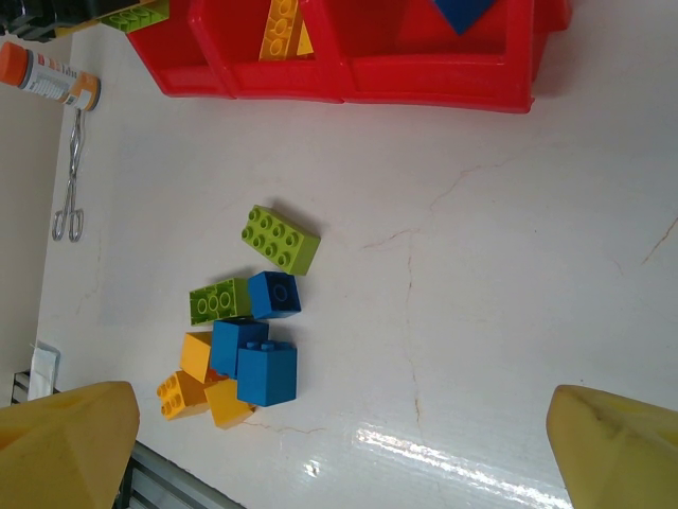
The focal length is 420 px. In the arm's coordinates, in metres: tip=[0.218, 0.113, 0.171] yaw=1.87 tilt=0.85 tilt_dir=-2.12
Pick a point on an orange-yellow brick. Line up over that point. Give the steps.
Orange-yellow brick: pixel (182, 392)
Where the gripper would land: (522, 351)
Gap right in the image ≈ -0.257 m
Gap up in the image ≈ -0.047 m
Image right, in the arm's axes = (cos(yaw), sin(yaw)) = (cos(1.87), sin(1.87)) = (-0.295, 0.956)
Image up, in the arm's axes = (-sin(yaw), cos(yaw)) = (-0.956, -0.295)
Move = gap right × image right + gap up × image up = -0.257 × (-0.295, 0.956) + (-0.047) × (-0.956, -0.295) = (0.121, -0.232) m
Goal = tip + move = (0.218, 0.113) + (0.121, -0.232) = (0.339, -0.119) m
Length of the move = √(0.121² + (-0.232)²) = 0.262 m
Already lined up (within 0.02 m)? 0.262 ≥ 0.02, so no
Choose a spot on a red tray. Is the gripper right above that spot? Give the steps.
Red tray: pixel (352, 31)
Where the gripper would land: (522, 351)
Gap right in the image ≈ -0.074 m
Gap up in the image ≈ 0.187 m
Image right, in the arm's axes = (cos(yaw), sin(yaw)) = (cos(1.87), sin(1.87)) = (-0.295, 0.956)
Image up, in the arm's axes = (-sin(yaw), cos(yaw)) = (-0.956, -0.295)
Move = gap right × image right + gap up × image up = -0.074 × (-0.295, 0.956) + 0.187 × (-0.956, -0.295) = (-0.157, -0.126) m
Goal = tip + move = (0.218, 0.113) + (-0.157, -0.126) = (0.061, -0.013) m
Length of the move = √((-0.157)² + (-0.126)²) = 0.201 m
Lined up (within 0.02 m)? 0.201 ≥ 0.02, so no
